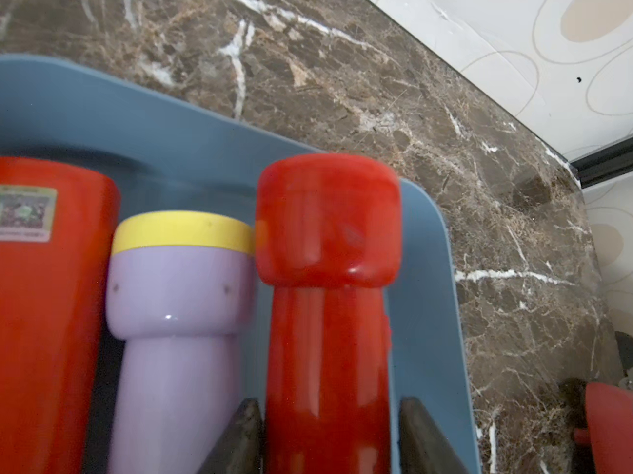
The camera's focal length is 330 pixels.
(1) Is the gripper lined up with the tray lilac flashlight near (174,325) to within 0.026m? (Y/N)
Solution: N
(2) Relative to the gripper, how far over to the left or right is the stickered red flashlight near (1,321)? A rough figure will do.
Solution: 0.08m left
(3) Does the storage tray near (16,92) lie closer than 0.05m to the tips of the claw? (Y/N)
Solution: N
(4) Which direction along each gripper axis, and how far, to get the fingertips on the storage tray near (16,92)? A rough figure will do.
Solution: 0.09m left, 0.08m up, 0.04m forward
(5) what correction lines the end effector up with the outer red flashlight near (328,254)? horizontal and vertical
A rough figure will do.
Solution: 0.00m right, 0.05m up
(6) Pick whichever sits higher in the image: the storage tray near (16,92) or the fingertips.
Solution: the storage tray near (16,92)
